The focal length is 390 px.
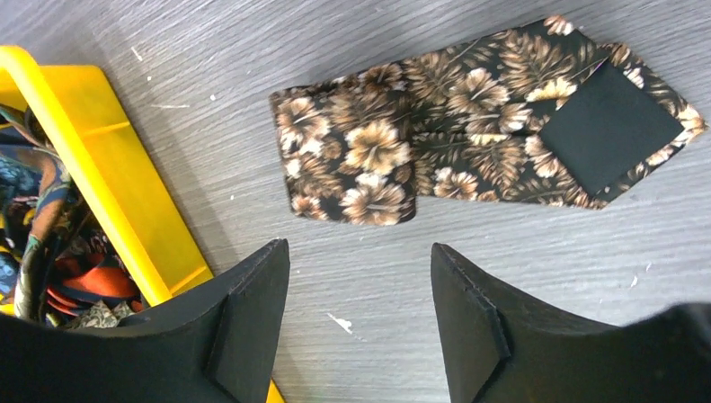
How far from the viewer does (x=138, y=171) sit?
11.50 inches

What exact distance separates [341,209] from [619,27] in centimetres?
14.8

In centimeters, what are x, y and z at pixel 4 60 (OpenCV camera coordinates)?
(-20.9, -8.4, 23.4)

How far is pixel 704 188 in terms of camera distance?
17.4 cm

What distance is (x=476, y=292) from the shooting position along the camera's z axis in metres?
0.09

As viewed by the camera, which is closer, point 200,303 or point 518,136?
point 200,303

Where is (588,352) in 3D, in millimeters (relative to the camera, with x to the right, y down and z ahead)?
(28, 18, 46)

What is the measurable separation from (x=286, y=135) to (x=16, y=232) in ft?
1.05

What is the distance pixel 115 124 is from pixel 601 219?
1.031 ft

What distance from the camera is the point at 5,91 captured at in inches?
10.28

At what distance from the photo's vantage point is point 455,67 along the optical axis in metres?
0.18

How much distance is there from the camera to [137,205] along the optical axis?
28.2cm

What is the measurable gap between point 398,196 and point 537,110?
79mm

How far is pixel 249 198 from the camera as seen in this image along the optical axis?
28.5cm

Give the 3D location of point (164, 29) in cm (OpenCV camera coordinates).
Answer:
(-12.5, -11.3, 25.6)

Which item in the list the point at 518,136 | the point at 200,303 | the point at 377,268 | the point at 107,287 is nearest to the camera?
the point at 200,303

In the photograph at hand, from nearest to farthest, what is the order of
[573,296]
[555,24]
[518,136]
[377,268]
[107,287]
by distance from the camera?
[555,24], [518,136], [573,296], [377,268], [107,287]

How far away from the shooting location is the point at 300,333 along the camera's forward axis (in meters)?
0.32

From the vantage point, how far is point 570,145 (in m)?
0.19

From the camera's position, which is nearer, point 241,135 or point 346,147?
point 346,147

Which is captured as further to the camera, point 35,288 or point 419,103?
point 35,288

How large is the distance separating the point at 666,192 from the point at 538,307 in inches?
5.89

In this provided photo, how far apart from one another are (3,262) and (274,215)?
0.25 metres
